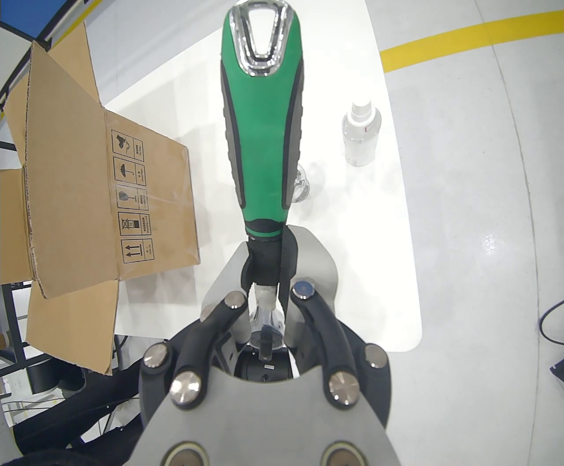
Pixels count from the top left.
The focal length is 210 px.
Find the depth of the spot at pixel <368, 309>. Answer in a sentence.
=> The camera is 31.2 cm from the spot at pixel <368, 309>.
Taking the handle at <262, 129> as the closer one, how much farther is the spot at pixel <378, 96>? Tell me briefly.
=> by 21.2 cm
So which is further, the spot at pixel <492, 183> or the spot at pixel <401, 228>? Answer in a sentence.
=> I think the spot at pixel <492, 183>.
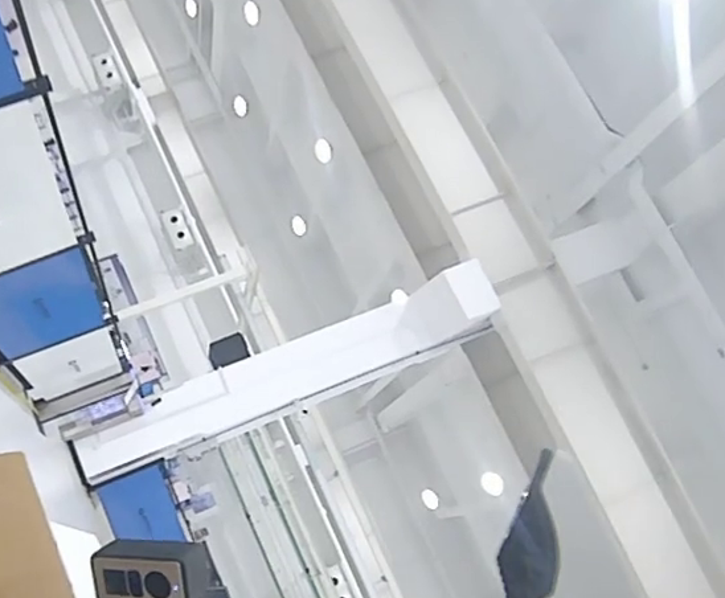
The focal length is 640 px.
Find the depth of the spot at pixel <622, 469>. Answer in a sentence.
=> The camera is 516.4 cm from the spot at pixel <622, 469>.
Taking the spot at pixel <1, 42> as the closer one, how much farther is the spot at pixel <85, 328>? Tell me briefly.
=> by 226.5 cm
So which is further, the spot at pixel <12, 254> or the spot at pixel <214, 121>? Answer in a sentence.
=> I think the spot at pixel <214, 121>.
